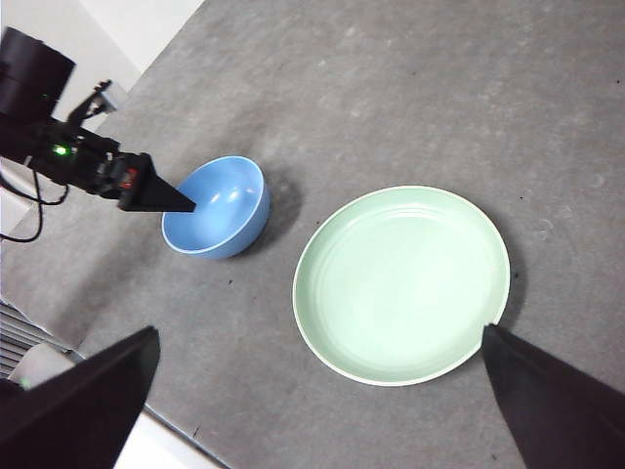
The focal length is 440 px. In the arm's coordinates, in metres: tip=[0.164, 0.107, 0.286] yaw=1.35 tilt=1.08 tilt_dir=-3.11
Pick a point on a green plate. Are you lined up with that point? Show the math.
Green plate: at (400, 283)
Where the gripper would land if lowered straight down: below the image
Offset right in the image ≈ -0.033 m
Offset up in the image ≈ 0.165 m
Image right, in the arm's axes = (cos(yaw), sin(yaw)) = (cos(1.35), sin(1.35)) = (0.219, 0.976)
Image up, in the arm's axes = (-sin(yaw), cos(yaw)) = (-0.976, 0.219)
Move = offset right × image right + offset up × image up = -0.033 × (0.219, 0.976) + 0.165 × (-0.976, 0.219) = (-0.168, 0.004) m
Target = tip + move = (0.164, 0.107) + (-0.168, 0.004) = (-0.004, 0.111) m
Length of the move = √((-0.168)² + 0.004²) = 0.168 m
Lined up (within 0.02 m)? 0.168 ≥ 0.02, so no
